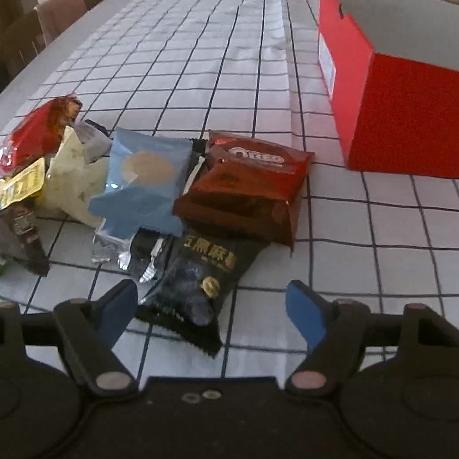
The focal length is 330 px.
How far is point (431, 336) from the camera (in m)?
0.070
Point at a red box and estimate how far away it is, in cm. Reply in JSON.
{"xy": [435, 89], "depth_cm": 17.6}
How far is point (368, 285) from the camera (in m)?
0.191
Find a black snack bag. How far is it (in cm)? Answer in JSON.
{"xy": [208, 266], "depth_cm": 17.7}
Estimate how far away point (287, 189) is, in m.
0.206
